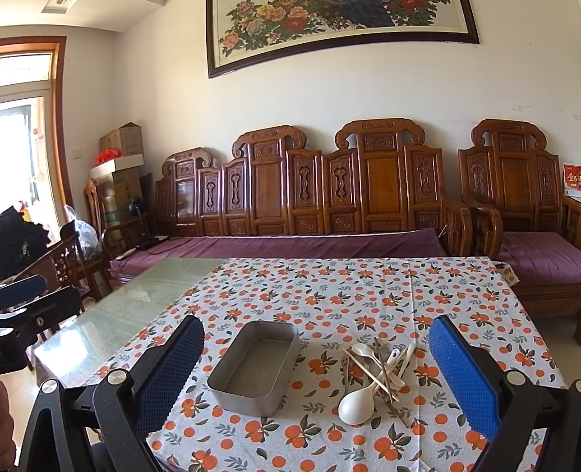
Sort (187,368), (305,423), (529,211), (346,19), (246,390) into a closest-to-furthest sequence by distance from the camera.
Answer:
(187,368), (305,423), (246,390), (529,211), (346,19)

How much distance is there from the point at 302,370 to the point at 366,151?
1.309 meters

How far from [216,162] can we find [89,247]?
1.153 meters

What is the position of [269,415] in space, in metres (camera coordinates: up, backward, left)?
(-0.292, -0.385, 0.041)

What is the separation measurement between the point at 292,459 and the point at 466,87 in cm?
178.3

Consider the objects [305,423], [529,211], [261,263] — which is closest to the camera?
[305,423]

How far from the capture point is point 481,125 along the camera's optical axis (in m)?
1.198

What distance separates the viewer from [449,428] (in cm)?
28.6

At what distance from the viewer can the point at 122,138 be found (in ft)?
6.278

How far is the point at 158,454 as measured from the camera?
305 millimetres

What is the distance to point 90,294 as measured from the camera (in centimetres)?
123.3

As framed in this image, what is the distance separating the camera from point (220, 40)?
62.57 inches

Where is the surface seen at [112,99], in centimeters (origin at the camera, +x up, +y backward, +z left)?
(133.5, -209.0, 178.5)

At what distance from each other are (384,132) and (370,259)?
0.875 metres

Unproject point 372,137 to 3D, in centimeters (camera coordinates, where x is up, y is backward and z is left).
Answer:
(56.3, -145.5, -45.3)

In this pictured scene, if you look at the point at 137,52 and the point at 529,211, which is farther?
the point at 137,52

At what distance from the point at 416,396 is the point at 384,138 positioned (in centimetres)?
137.9

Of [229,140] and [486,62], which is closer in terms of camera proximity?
[486,62]

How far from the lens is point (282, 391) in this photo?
42.1cm

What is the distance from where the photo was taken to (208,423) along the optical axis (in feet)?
1.233

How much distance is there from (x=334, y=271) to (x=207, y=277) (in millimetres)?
452

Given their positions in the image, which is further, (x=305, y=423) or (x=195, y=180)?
(x=195, y=180)

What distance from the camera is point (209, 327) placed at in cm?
65.9
